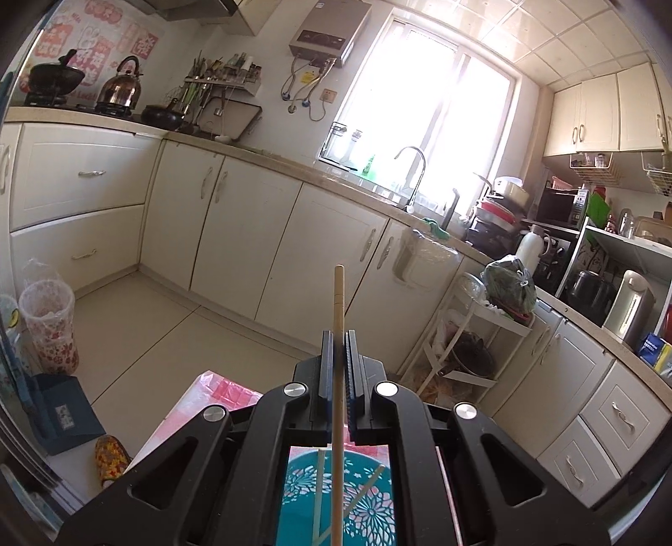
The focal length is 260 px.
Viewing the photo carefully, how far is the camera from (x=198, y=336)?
1004 mm

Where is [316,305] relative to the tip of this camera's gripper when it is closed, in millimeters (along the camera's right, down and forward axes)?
(-80, 104, 999)

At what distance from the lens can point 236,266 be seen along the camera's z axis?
3.613ft

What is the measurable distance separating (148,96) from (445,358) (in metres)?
2.20

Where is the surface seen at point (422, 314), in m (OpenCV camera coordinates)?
(0.395, 0.184, 1.108)

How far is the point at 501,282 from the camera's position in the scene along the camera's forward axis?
816 mm

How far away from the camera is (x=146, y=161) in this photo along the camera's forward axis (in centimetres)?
88.8

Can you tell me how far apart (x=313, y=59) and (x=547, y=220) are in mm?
1733

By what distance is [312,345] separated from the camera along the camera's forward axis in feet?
3.94

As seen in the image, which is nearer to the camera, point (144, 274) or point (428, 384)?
point (428, 384)

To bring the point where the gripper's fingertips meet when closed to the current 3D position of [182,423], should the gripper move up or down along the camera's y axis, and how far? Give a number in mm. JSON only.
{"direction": "down", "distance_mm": 165}

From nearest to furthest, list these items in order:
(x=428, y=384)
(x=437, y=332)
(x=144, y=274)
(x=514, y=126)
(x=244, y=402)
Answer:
1. (x=244, y=402)
2. (x=428, y=384)
3. (x=437, y=332)
4. (x=144, y=274)
5. (x=514, y=126)

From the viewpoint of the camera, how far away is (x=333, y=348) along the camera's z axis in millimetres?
107

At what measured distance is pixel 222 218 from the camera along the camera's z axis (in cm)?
103.7

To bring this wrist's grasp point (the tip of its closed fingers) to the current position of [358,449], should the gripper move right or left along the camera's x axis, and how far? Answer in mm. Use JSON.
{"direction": "right", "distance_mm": 39}

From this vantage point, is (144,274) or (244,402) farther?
(144,274)

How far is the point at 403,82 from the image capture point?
133.4 cm

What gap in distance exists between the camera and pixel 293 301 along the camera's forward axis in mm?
1133

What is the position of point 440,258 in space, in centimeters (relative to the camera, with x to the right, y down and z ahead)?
(38.6, -5.4, 88.9)

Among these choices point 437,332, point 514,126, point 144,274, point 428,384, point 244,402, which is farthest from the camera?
point 514,126

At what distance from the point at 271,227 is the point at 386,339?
711 millimetres

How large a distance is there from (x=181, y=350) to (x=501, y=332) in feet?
4.75

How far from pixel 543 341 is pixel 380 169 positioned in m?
1.31

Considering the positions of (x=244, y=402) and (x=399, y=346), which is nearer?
(x=244, y=402)

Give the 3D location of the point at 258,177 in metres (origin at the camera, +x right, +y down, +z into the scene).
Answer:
(-0.313, -0.396, 0.981)

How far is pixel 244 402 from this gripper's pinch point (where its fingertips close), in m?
0.31

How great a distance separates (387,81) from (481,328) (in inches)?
62.54
